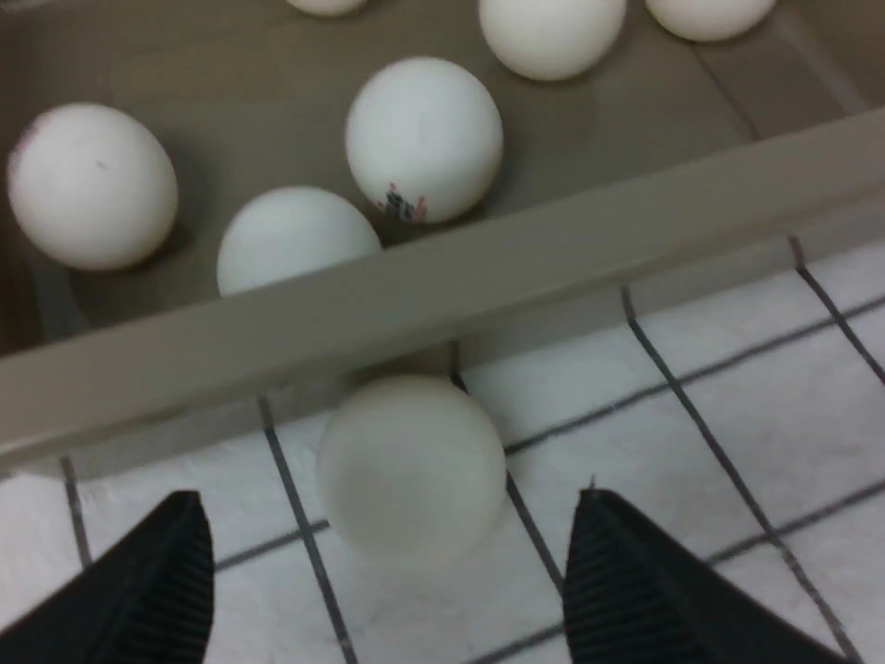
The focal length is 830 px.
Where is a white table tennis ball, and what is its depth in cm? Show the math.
Position in the image: (426, 121)
Edges: (424, 57), (424, 221)
Span in pixels = 221 - 57 = 164 px
Real span ~ 4.1 cm
Distance = focal length * real span / span in pixels = 830 * 4.1 / 164 = 20.7 cm
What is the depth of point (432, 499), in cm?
17.4
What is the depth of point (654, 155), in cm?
23.9
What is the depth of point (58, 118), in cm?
20.2
